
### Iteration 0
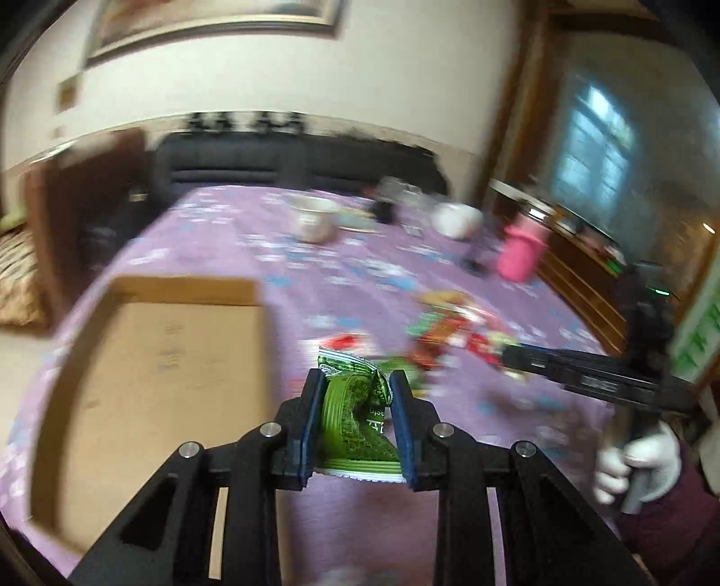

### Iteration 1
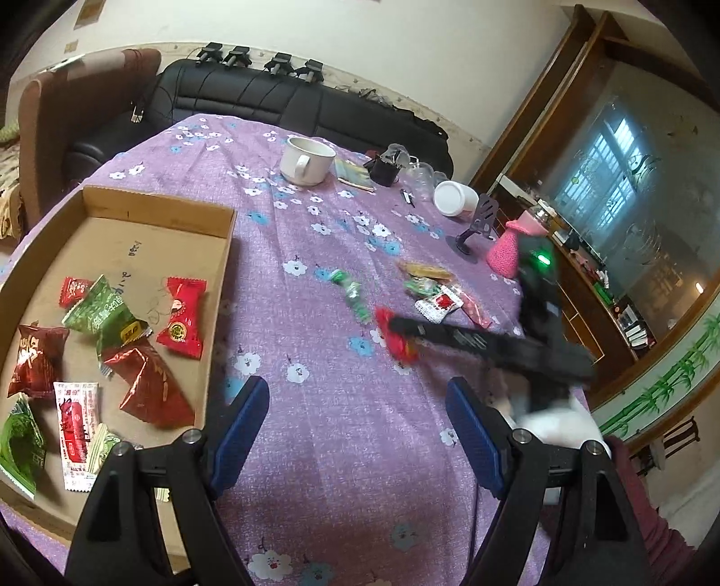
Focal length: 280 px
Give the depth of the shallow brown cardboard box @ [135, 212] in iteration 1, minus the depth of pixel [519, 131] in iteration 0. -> -87.2 cm
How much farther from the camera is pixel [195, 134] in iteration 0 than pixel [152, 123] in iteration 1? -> 25.8 cm
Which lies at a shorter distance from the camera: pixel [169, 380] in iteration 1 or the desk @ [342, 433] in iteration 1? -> pixel [169, 380] in iteration 1
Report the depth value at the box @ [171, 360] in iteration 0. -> ~22.1 cm
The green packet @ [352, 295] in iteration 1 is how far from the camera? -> ~29.0 cm
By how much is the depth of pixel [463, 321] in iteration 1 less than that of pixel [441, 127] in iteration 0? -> 110.9 cm
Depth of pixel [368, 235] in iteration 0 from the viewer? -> ~54.9 cm
